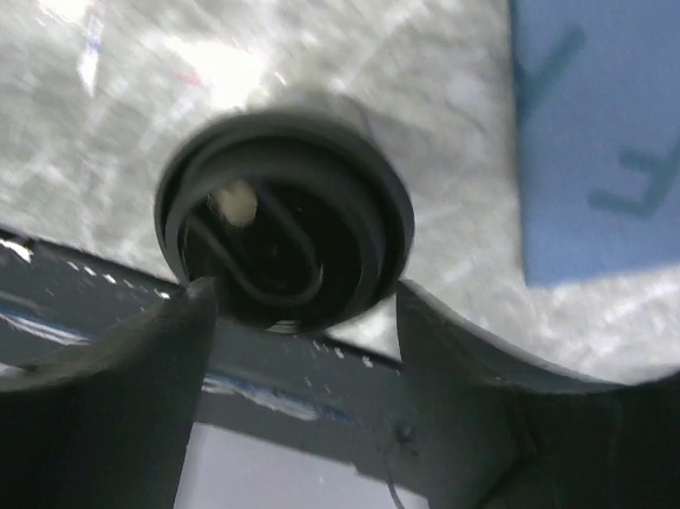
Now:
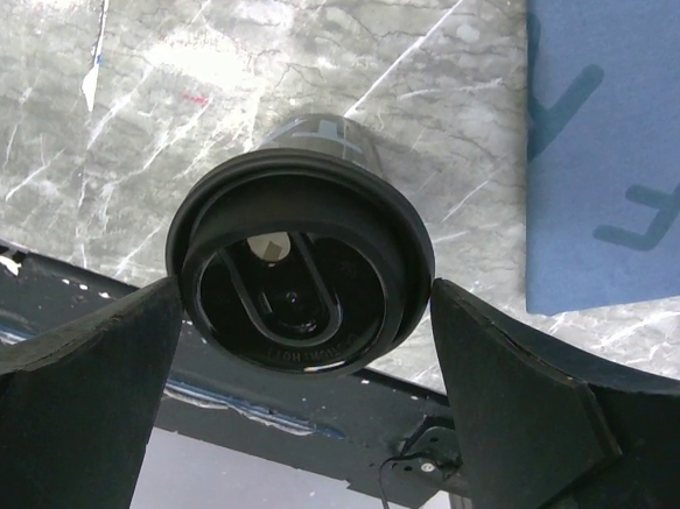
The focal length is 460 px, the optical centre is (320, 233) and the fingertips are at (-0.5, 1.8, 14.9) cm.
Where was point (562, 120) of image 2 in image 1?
[548, 84]
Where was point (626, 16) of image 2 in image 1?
out of view
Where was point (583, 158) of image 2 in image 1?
[572, 126]
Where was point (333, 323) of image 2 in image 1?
[314, 281]
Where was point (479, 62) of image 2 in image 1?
[463, 32]
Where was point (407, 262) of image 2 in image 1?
[386, 221]
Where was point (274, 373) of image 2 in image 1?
[264, 336]
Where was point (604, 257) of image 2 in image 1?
[600, 228]
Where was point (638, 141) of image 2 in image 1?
[627, 104]
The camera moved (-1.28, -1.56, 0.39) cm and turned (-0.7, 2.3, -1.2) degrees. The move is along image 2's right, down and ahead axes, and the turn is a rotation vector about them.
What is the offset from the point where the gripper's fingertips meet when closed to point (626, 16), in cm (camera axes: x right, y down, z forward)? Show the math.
Match in image 1: out of view, so can't triangulate
Estimated depth ~ 18.2 cm
Right of the camera ~ 12.3 cm
Down from the camera ~ -8.7 cm
Offset = (right, down, depth) - fingertips = (12.3, -8.7, 18.2) - (-0.5, 1.8, 14.9) = (12.8, -10.5, 3.3) cm
Between the fingers? no
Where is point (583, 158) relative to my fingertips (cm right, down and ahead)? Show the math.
Match in image 1: (572, 126)
Lens distortion: small
With the camera's turn undone = (572, 126) rotated by (0.7, -2.3, 1.2) degrees = (551, 127)
Disparity in x = 551 - 583 = -32 px
Pixels from centre = 551 - 320 = 231 px
Depth = (focal length * move right - pixels from centre * move ahead) / disparity = (460 * (-1.28) - 231 * 0.39) / (-32) = (-588.8 - 90.09) / (-32) = -678.89 / (-32) = 21.2 cm
Right of the camera ~ 12.3 cm
Down from the camera ~ -3.5 cm
Offset = (right, down, depth) - fingertips = (12.3, -3.5, 21.2) - (-0.5, 1.8, 14.9) = (12.8, -5.3, 6.3) cm
Between the fingers? no
